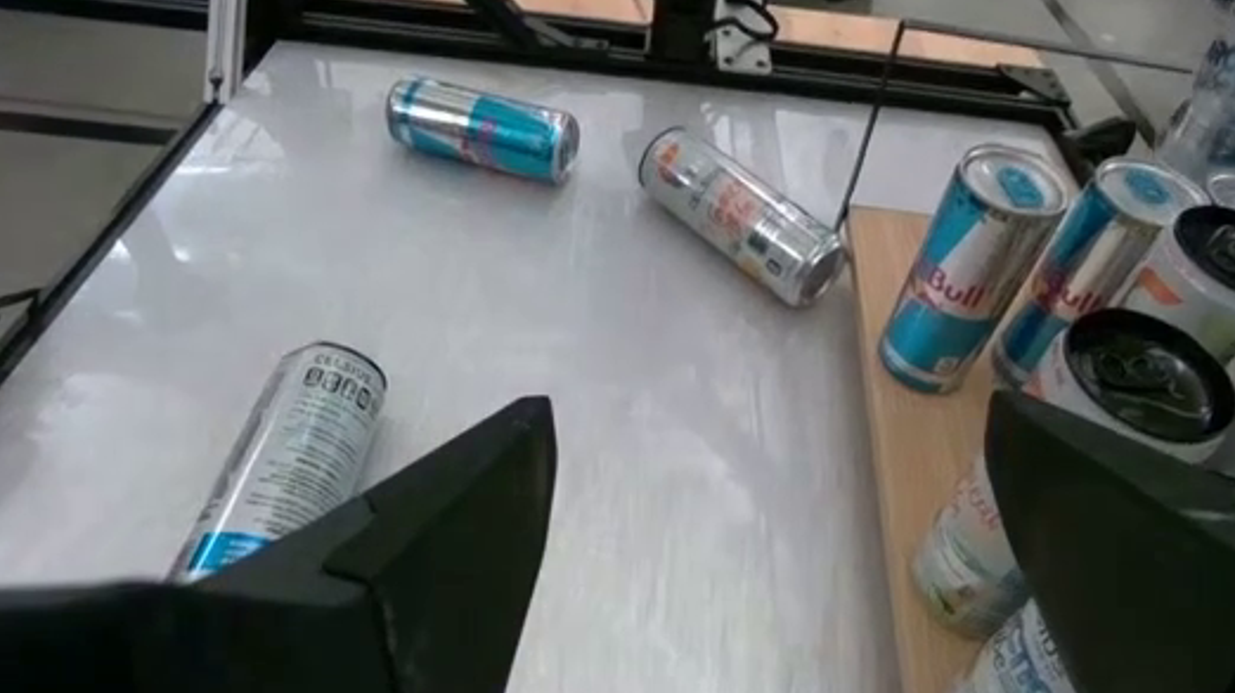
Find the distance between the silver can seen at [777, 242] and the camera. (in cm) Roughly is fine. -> around 50 centimeters
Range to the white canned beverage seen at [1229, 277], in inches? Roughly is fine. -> around 11 inches
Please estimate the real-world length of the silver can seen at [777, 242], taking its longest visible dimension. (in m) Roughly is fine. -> around 0.16 meters
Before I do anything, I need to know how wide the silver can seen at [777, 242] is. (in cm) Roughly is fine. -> around 5 centimeters
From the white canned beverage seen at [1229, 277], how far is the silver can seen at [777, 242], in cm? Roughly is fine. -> around 26 centimeters
